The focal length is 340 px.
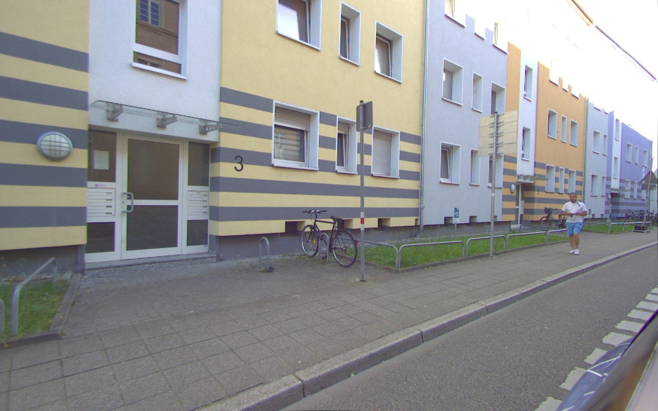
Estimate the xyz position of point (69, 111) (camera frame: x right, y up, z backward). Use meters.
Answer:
(-3.73, 1.26, -4.98)

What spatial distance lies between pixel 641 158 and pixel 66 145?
3722 cm

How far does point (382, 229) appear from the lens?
10.1 meters

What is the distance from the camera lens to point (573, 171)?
20395mm

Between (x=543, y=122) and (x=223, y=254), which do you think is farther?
(x=543, y=122)

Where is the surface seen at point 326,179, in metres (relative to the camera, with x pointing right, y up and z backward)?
(0.04, 0.52, -8.34)

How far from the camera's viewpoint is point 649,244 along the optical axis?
12.3 m

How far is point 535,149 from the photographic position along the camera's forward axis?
16409 mm

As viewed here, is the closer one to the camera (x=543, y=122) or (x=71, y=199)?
(x=71, y=199)

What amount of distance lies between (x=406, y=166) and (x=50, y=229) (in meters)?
8.68

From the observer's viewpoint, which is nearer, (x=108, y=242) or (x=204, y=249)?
(x=108, y=242)

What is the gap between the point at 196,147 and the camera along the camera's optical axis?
21.9 ft

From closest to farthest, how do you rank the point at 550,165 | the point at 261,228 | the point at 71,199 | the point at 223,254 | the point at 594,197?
1. the point at 71,199
2. the point at 223,254
3. the point at 261,228
4. the point at 550,165
5. the point at 594,197

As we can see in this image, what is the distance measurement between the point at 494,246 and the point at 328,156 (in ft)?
17.1

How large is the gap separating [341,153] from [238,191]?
3.60m

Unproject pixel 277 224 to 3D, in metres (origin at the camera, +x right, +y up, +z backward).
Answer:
(-1.04, -0.48, -7.44)

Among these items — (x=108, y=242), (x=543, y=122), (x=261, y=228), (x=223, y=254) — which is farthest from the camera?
(x=543, y=122)

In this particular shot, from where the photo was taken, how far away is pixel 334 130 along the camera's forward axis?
8466 mm

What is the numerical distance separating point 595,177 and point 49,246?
2844 cm

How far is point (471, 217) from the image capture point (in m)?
13.5

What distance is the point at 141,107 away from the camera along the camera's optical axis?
565cm

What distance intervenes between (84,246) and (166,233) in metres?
1.28

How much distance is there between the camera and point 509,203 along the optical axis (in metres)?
14.8
